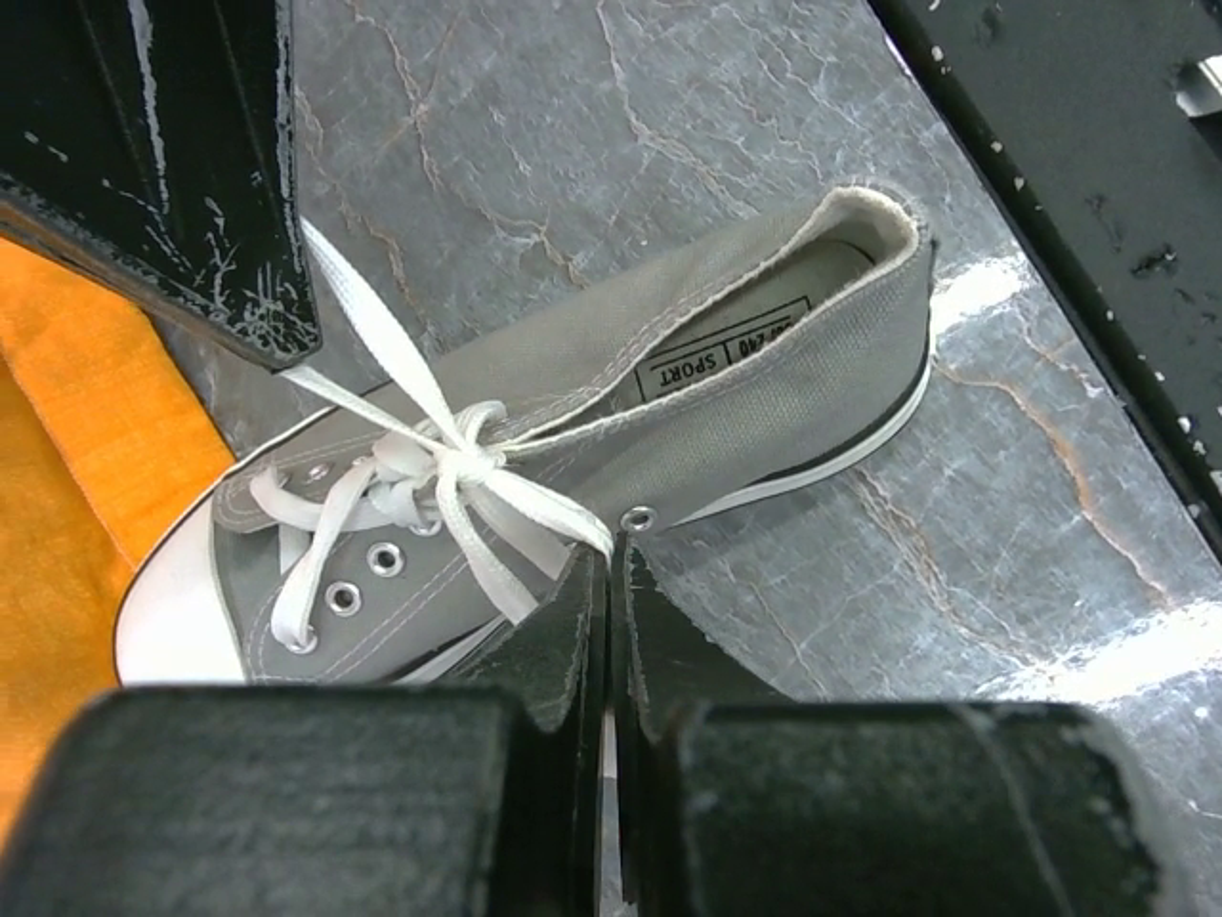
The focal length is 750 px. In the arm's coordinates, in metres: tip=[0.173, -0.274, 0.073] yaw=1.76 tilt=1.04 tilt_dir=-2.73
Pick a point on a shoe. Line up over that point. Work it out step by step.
Shoe: pixel (739, 367)
Spot straight below the gripper: (697, 553)
Gap right in the image: about 0.025 m
Gap up in the image: about 0.037 m
Image right, in the arm's axes = (cos(yaw), sin(yaw)) = (cos(1.76), sin(1.76)) = (-0.188, 0.982)
Image up, in the arm's axes = (-sin(yaw), cos(yaw)) = (-0.982, -0.188)
Move = gap right * image right + gap up * image up = 0.025 * (-0.188, 0.982) + 0.037 * (-0.982, -0.188) = (-0.041, 0.018) m
Goal = tip + move = (0.173, -0.274) + (-0.041, 0.018) = (0.132, -0.256) m
Length of the move = sqrt((-0.041)^2 + 0.018^2) = 0.045 m
Lined up to begin with (within 0.02 m)? 0.045 >= 0.02, so no
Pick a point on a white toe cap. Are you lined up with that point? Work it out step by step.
White toe cap: pixel (172, 635)
Spot straight below the gripper: (697, 553)
Gap right in the image: about -0.138 m
Gap up in the image: about -0.023 m
Image right, in the arm's axes = (cos(yaw), sin(yaw)) = (cos(1.76), sin(1.76)) = (-0.188, 0.982)
Image up, in the arm's axes = (-sin(yaw), cos(yaw)) = (-0.982, -0.188)
Move = gap right * image right + gap up * image up = -0.138 * (-0.188, 0.982) + (-0.023) * (-0.982, -0.188) = (0.049, -0.131) m
Goal = tip + move = (0.173, -0.274) + (0.049, -0.131) = (0.222, -0.405) m
Length of the move = sqrt(0.049^2 + (-0.131)^2) = 0.140 m
Lined up (within 0.02 m)? 0.140 >= 0.02, so no
